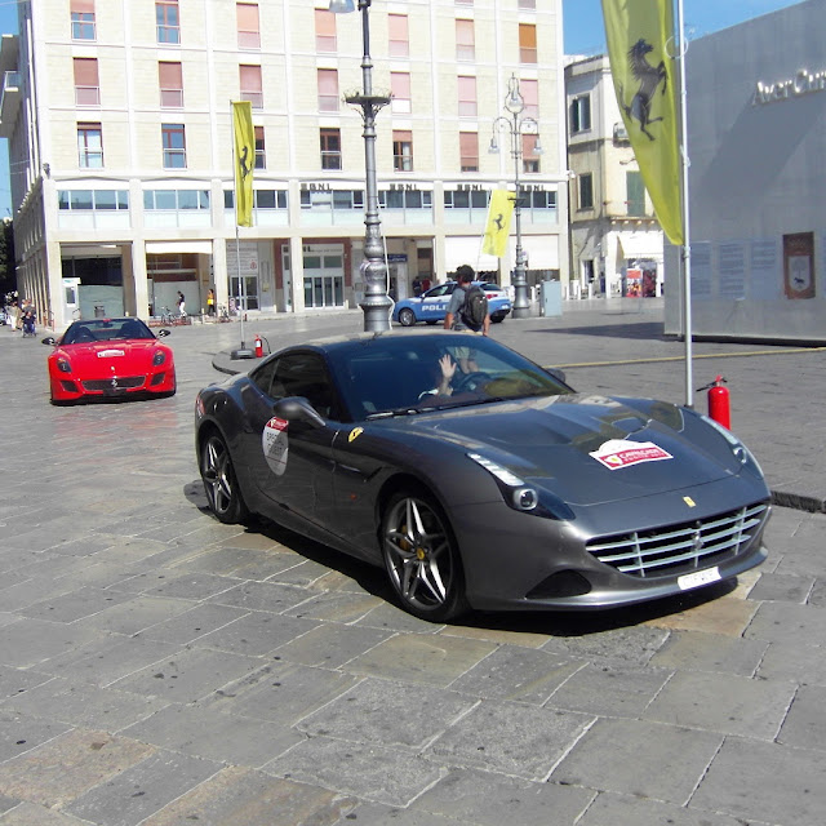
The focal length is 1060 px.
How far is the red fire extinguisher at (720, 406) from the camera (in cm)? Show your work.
Edges: (719, 375), (721, 426)
True size ≈ 36.5 cm
Apparent size = sqrt((721 - 719)^2 + (426 - 375)^2) = 51 px
Depth = focal length * true size / apparent size = 1060 * 36.5 / 51 = 758.6 cm
